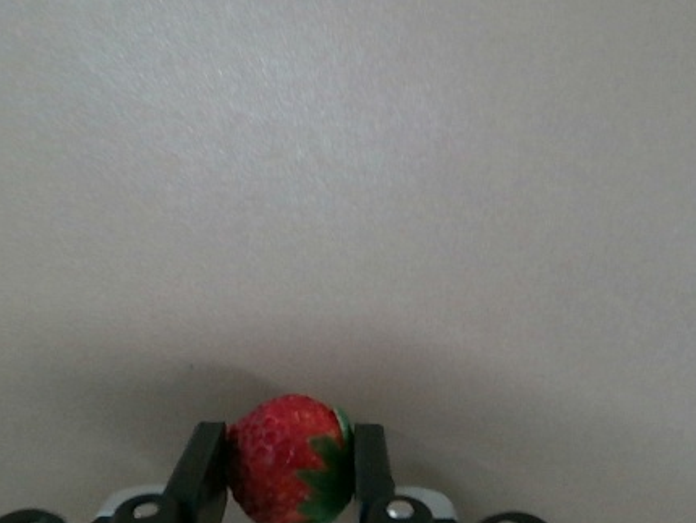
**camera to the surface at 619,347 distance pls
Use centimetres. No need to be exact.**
18 centimetres.

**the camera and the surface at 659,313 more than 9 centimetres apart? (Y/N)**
Y.

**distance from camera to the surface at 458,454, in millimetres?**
183 millimetres.

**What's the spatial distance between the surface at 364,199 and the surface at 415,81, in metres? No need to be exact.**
0.04 metres.

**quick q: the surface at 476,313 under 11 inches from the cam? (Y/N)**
Y.

